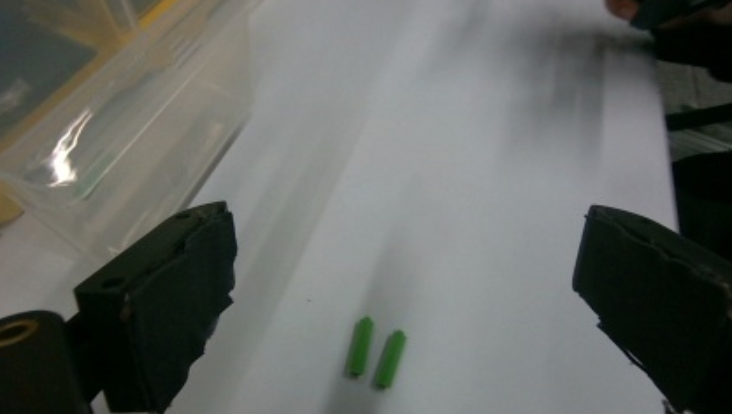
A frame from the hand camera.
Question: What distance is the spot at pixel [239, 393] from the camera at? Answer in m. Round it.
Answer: 0.16

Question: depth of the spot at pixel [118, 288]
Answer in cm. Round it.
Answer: 6

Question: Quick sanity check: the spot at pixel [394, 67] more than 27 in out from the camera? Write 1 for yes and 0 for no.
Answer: 0

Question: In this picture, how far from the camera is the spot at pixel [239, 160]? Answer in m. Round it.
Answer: 0.22

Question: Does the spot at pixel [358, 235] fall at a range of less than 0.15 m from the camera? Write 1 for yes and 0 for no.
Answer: 0

